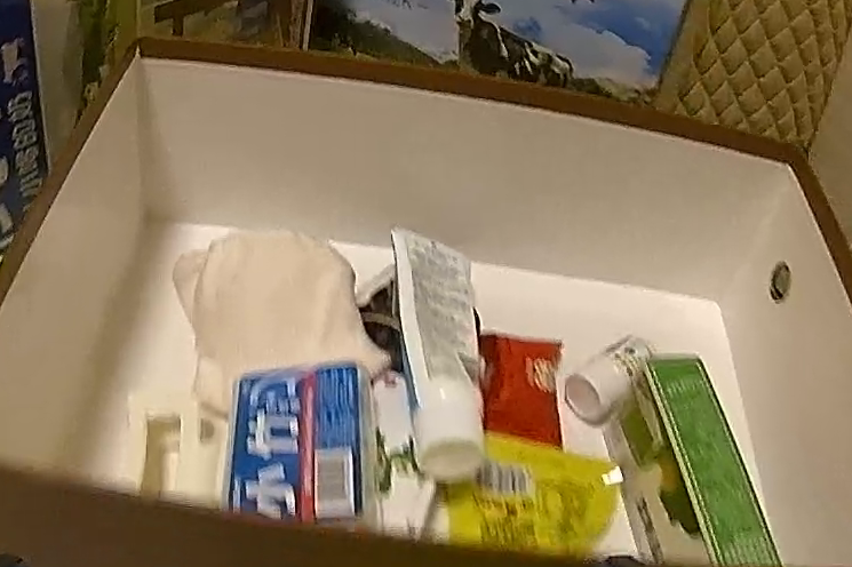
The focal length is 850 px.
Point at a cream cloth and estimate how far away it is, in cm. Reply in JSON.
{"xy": [273, 306], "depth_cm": 36.4}
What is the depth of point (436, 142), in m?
0.409
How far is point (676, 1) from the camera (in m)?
0.394
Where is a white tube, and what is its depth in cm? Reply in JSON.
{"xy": [438, 344], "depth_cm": 36.1}
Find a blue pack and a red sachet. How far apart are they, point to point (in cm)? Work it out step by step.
Blue pack: at (295, 449), depth ≈ 31.1 cm
Red sachet: at (522, 381), depth ≈ 39.0 cm
Gap in the image plane ≈ 10.6 cm
Depth gap = 39.0 - 31.1 = 7.9 cm
Total distance = sqrt(gap in the image plane^2 + depth gap^2) = sqrt(10.6^2 + 7.9^2) = 13.2 cm
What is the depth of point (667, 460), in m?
0.328
